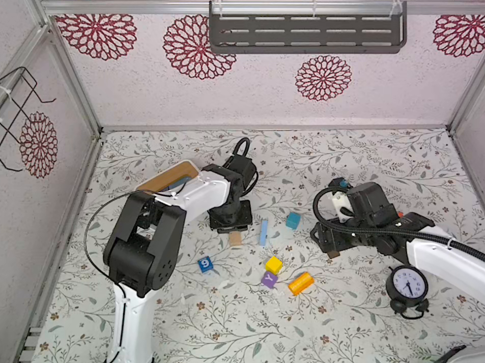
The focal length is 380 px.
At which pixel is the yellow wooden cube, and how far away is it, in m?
(274, 266), 0.916 m
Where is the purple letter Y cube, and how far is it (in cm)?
(268, 279), 90.3 cm
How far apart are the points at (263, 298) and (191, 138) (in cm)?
56.5
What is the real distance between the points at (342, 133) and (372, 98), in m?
0.14
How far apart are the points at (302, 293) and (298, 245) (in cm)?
12.4
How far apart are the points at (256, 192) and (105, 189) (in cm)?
43.3
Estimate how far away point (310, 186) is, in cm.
109.6
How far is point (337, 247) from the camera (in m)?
0.77
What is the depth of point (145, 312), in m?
0.58
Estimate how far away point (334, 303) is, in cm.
87.8
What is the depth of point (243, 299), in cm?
88.5
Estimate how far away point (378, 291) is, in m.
0.90
